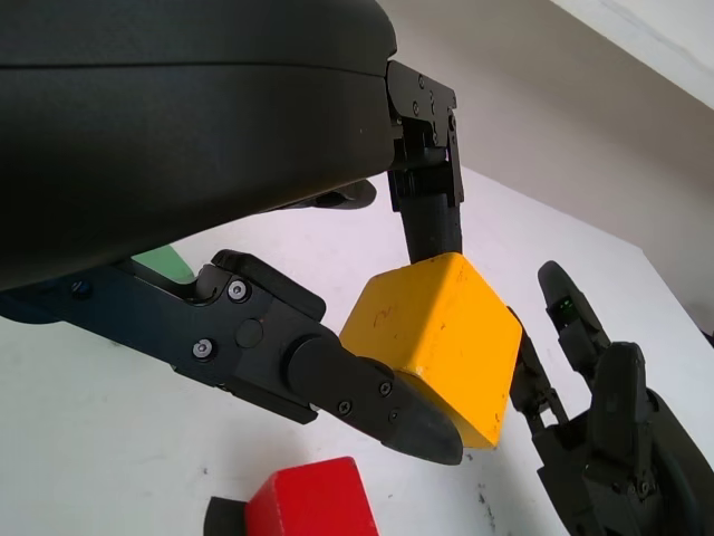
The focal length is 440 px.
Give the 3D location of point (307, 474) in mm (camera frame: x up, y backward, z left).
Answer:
(-100, -208, 23)

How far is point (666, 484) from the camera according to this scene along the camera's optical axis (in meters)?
0.19

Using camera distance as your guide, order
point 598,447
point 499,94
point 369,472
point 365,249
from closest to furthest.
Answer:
point 598,447, point 369,472, point 365,249, point 499,94

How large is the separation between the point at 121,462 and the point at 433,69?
1.704ft

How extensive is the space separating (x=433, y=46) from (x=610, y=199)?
0.38 meters

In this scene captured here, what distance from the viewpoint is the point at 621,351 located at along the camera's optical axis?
19.3 centimetres

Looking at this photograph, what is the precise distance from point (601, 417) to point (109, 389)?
0.817 feet

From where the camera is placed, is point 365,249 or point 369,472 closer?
point 369,472

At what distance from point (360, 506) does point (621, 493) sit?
0.376ft

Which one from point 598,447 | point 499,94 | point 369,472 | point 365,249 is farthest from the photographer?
point 499,94

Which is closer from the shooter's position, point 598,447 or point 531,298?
point 598,447

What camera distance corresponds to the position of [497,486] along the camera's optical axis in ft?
0.99

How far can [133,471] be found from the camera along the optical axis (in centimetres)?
22.0

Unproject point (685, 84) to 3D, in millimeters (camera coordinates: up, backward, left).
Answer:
(205, -495, -376)

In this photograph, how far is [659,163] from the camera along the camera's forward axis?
0.64 m

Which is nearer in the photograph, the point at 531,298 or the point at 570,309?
the point at 570,309

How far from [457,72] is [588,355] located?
42.4 cm

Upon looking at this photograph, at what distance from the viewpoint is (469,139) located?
607mm

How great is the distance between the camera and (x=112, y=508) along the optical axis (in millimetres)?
207

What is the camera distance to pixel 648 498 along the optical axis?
0.609 ft

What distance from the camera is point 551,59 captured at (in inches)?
20.83

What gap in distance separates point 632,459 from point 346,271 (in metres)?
0.24

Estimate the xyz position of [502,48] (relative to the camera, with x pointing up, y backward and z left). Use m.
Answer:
(0.259, -0.522, -0.176)
